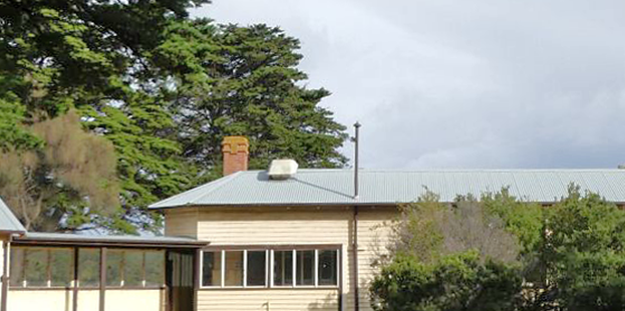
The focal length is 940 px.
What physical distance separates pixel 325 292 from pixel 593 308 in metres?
8.51

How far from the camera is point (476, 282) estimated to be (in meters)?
17.5

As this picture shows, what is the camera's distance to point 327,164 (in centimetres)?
4519

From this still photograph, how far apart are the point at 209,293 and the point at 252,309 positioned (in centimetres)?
139

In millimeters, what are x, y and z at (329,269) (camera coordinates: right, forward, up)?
(527, 27983, -3394)

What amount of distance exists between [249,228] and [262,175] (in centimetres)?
306

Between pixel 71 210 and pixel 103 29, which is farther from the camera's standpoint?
pixel 71 210

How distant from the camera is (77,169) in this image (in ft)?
110

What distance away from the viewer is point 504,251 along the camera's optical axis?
21992mm

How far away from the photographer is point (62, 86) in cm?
1081

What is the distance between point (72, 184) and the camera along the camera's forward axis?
3369 centimetres

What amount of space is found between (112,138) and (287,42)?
1214cm

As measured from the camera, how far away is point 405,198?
2808 cm

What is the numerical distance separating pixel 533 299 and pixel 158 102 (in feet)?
70.6

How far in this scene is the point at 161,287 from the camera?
2914 centimetres

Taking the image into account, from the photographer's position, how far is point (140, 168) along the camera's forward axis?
127ft

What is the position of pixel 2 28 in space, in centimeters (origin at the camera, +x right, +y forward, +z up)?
(-325, 1042, 133)

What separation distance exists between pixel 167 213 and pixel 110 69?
1969 centimetres

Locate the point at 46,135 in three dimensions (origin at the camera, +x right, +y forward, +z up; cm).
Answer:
(-903, 3346, 64)
